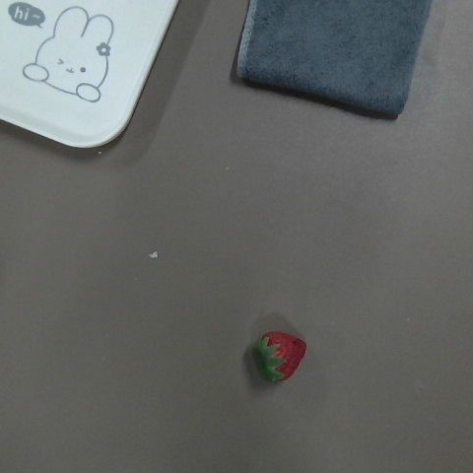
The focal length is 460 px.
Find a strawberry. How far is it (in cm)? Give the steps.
Pixel: (278, 352)
Opposite edges: (265, 378), (287, 334)
Size in the image = sqrt((287 - 265)^2 + (378 - 334)^2) = 49 px
Actual size: about 3.1 cm
Depth = focal length * actual size / size in the image = 460 * 3.1 / 49 = 29.1 cm
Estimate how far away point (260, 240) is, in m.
0.320
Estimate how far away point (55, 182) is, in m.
0.324
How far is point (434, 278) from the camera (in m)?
0.316
